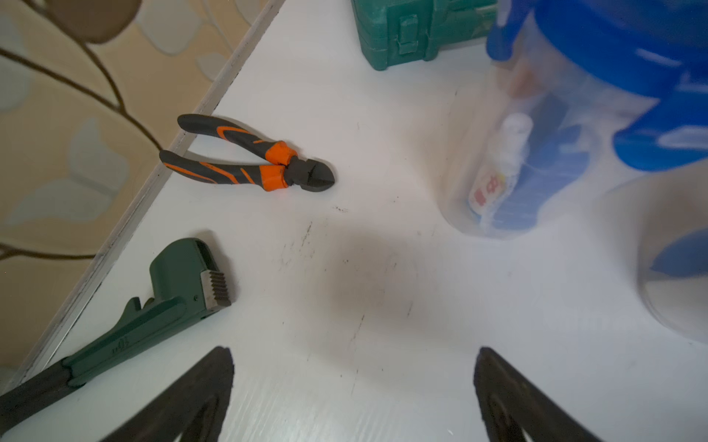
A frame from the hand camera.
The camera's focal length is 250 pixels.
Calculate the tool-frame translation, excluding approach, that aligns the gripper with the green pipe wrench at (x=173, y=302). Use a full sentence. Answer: It's 0.128 meters left and 0.040 meters down in the gripper's frame.
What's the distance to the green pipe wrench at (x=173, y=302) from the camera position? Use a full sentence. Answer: The green pipe wrench at (x=173, y=302) lies at roughly 0.175 meters from the camera.
